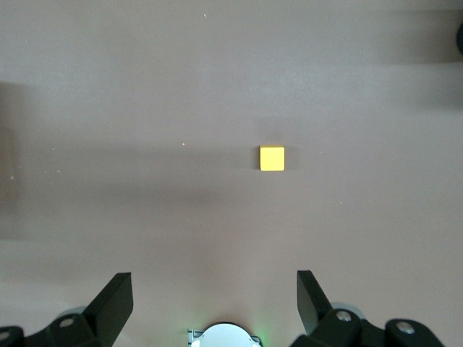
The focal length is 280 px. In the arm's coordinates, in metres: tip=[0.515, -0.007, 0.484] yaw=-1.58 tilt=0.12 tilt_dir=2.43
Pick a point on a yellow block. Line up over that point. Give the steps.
Yellow block: pixel (272, 155)
Going straight down, the gripper lands at: (242, 156)
Error right in the picture ≈ 0.064 m
Error up in the picture ≈ 0.011 m
Picture right, in the arm's axes = (cos(yaw), sin(yaw)) = (cos(-1.58), sin(-1.58)) = (-0.009, -1.000)
Picture up, in the arm's axes = (-sin(yaw), cos(yaw)) = (1.000, -0.009)
Move = error right × picture right + error up × picture up = 0.064 × (-0.009, -1.000) + 0.011 × (1.000, -0.009) = (0.010, -0.064) m
Target = tip + move = (0.515, -0.007) + (0.010, -0.064) = (0.525, -0.071) m
Length of the move = √(0.010² + (-0.064)²) = 0.065 m
Lined up to begin with (within 0.02 m)? 0.065 ≥ 0.02, so no
